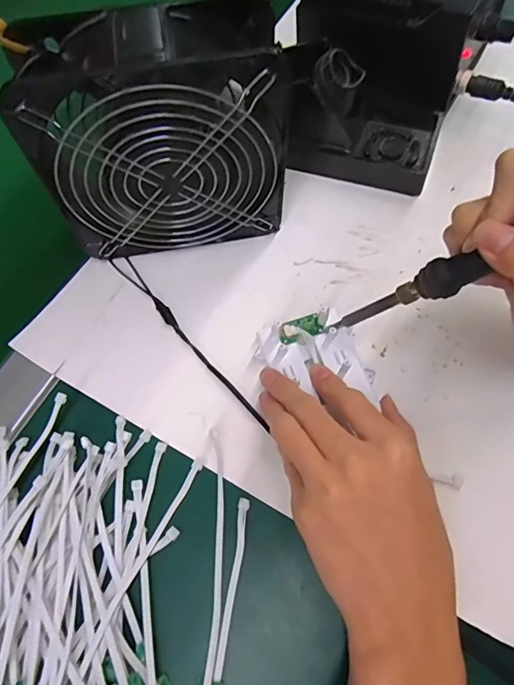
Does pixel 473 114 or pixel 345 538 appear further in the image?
pixel 473 114

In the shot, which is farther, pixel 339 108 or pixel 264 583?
pixel 339 108

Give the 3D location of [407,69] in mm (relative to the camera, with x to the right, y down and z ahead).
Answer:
(121, -219, 364)

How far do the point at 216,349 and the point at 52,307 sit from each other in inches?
5.12

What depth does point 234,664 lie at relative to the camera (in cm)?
25.1

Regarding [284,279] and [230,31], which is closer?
[230,31]

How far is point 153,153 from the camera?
26.4 centimetres

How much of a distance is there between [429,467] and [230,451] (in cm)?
12.5

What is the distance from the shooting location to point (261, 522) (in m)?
0.277

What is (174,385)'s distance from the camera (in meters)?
0.314

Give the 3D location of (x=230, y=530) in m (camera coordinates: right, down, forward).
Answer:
(-0.016, 0.114, 0.277)

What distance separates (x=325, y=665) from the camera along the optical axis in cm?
24.7

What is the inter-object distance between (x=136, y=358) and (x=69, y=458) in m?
0.080

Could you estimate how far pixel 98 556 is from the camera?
265 mm

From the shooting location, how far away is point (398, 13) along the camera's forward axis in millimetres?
339

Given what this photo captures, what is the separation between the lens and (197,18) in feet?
0.806

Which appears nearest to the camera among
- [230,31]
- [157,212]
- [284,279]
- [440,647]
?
[440,647]

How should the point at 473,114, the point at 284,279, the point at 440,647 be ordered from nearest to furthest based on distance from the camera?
the point at 440,647
the point at 284,279
the point at 473,114

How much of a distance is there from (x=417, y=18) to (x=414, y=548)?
14.14 inches

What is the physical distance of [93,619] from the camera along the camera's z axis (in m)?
0.249

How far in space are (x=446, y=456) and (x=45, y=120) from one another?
0.979 feet

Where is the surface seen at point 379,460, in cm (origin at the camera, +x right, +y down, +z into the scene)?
(5.9, 5.7, 22.2)

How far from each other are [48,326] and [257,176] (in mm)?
186
